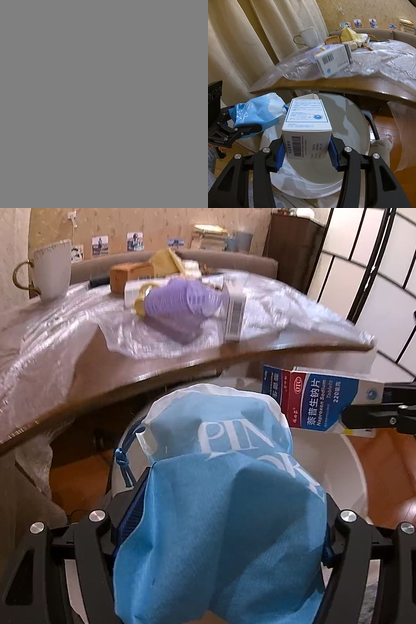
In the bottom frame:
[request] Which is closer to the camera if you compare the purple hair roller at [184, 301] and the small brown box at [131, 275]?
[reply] The purple hair roller, I think.
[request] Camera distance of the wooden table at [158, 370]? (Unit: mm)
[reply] 170 mm.
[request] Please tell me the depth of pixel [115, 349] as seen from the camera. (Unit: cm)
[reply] I'd estimate 18.4 cm.
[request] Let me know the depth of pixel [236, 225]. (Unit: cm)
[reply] Approximately 137.5 cm.
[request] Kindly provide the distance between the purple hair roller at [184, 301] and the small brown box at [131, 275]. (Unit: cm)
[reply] Roughly 15.9 cm.
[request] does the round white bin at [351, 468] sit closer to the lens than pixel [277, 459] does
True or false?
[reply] false
